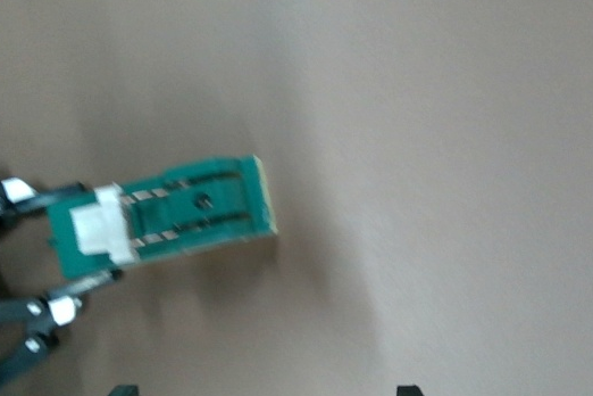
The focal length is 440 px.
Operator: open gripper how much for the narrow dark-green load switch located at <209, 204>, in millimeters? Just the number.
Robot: 43
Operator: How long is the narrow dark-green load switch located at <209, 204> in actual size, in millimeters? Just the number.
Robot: 122
